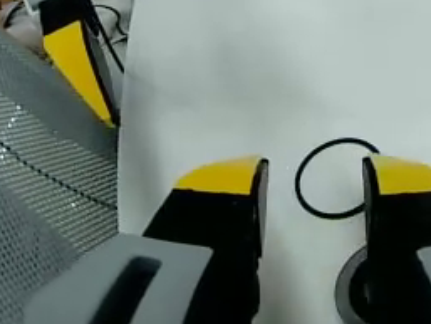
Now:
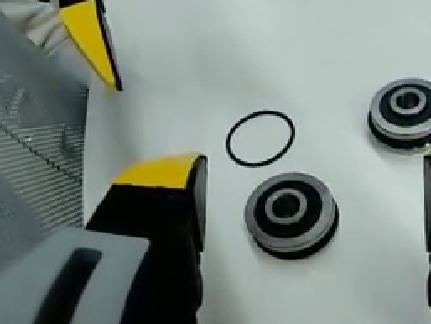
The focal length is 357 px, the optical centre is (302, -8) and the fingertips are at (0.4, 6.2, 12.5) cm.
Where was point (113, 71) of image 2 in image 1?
[106, 103]
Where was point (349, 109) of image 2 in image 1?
out of view
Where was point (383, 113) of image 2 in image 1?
out of view
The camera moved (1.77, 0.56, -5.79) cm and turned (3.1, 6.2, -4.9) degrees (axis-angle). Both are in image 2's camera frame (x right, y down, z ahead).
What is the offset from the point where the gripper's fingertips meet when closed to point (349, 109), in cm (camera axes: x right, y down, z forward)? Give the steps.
Same point in image 1: out of view, so can't triangulate
Depth by eye ≈ 20.6 cm
Right of the camera ≈ 2.8 cm
Down from the camera ≈ 7.1 cm
Offset = (right, down, depth) - fingertips = (2.8, 7.1, 20.6) - (0.4, 6.2, 12.5) = (2.4, 0.9, 8.1) cm
Is that point where the fingertips would close? no
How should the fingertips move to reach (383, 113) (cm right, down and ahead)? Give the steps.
Same point in image 1: out of view, so can't triangulate
Depth by eye ≈ 17.7 cm
Right of the camera ≈ 4.2 cm
Down from the camera ≈ 6.4 cm
Offset = (right, down, depth) - fingertips = (4.2, 6.4, 17.7) - (0.4, 6.2, 12.5) = (3.8, 0.2, 5.2) cm
Is that point where the fingertips would close? no
